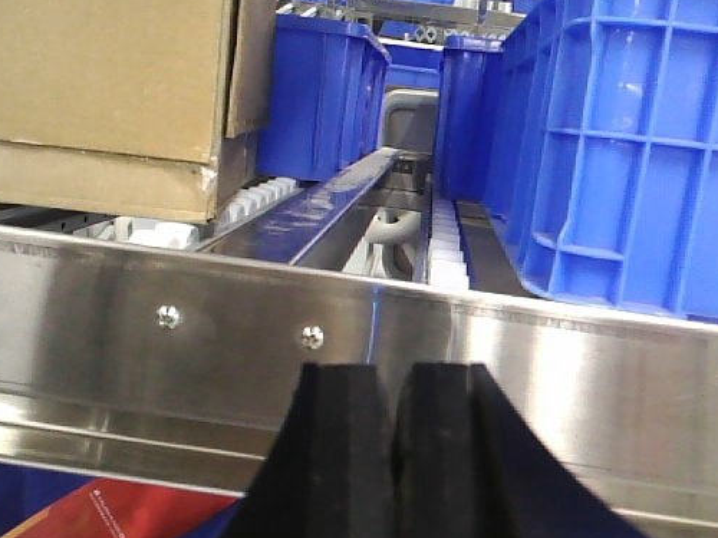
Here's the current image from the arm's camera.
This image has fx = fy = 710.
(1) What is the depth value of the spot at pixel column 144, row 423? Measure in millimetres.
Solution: ~299 millimetres
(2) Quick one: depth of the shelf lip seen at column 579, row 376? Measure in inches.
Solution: ~10.8 inches
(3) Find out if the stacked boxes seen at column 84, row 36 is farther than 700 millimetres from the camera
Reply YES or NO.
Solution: NO
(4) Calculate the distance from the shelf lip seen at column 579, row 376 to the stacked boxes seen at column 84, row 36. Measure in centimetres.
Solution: ~34.3 centimetres
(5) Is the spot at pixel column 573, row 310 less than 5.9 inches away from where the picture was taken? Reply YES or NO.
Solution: NO
